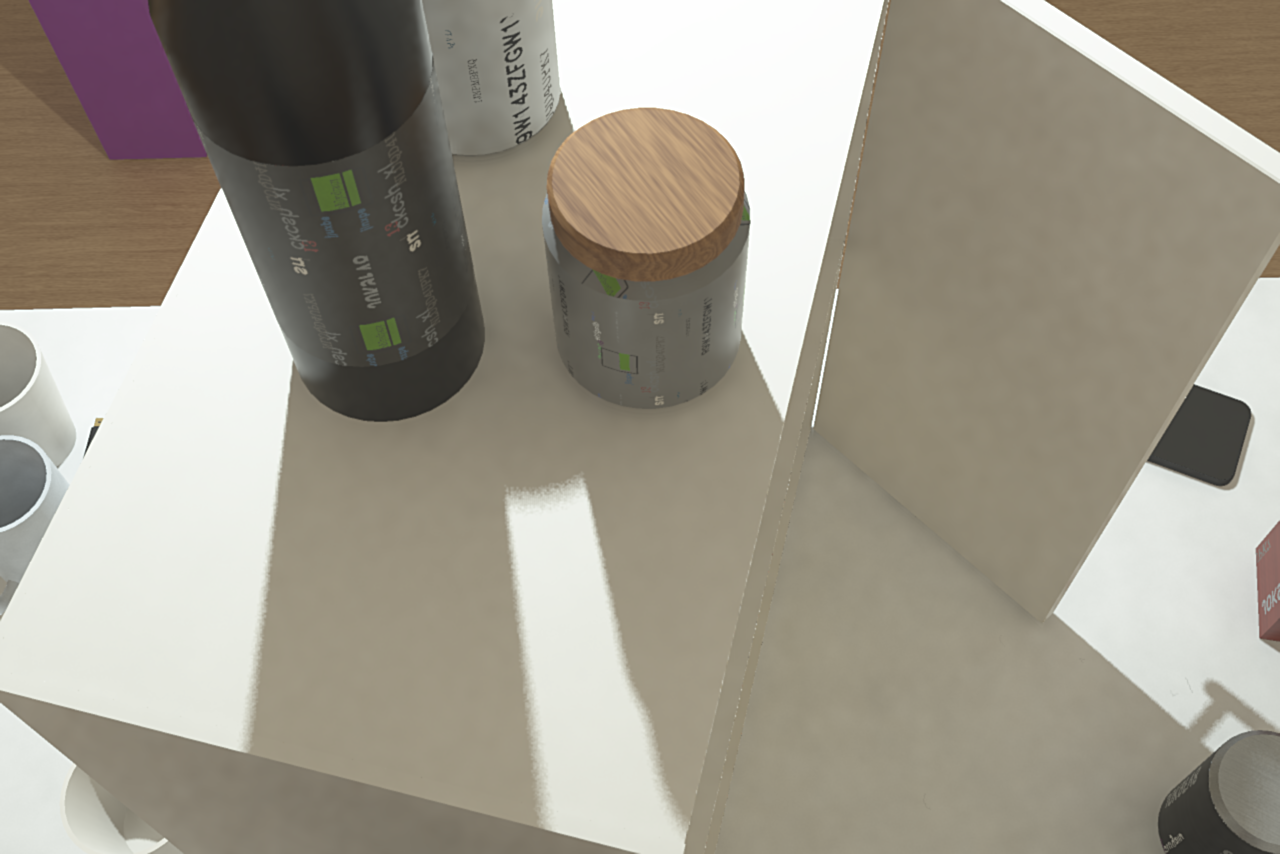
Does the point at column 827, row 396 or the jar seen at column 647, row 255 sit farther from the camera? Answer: point at column 827, row 396
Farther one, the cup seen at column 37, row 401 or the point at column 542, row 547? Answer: cup seen at column 37, row 401
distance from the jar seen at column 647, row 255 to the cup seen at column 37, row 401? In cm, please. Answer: 69.8
